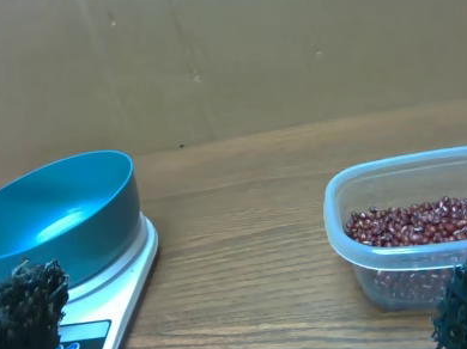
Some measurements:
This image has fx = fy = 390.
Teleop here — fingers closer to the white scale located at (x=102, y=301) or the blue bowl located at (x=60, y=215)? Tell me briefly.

Should be the white scale.

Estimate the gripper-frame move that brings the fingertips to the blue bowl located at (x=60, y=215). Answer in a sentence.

You'd move 22.2 cm to the left, 18.2 cm down and 28.6 cm forward.

